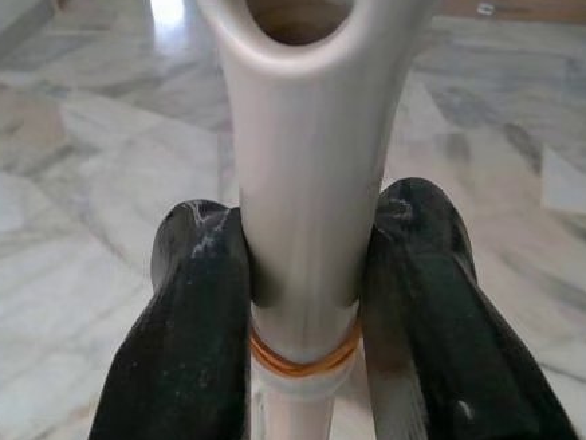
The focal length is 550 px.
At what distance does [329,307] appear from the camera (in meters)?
0.095

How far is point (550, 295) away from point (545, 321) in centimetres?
6.5

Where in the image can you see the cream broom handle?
(314, 78)

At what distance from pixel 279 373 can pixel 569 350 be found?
1.007 m

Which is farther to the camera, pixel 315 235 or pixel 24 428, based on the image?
pixel 24 428

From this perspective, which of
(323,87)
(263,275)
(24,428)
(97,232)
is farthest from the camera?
(97,232)

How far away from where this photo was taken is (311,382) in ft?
0.375

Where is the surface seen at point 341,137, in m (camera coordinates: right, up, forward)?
(0.006, 0.010, 0.067)

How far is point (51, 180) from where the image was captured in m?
1.277

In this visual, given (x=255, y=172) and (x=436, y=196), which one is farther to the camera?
(x=436, y=196)

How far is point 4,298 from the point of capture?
1.020m

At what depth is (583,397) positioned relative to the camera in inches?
36.26

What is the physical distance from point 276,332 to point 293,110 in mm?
49

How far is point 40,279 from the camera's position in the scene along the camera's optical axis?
1.056 m

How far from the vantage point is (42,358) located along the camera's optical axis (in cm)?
93.1

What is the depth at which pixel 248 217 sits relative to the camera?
0.083m

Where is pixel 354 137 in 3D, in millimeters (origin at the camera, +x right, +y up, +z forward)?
(7, 10, 67)
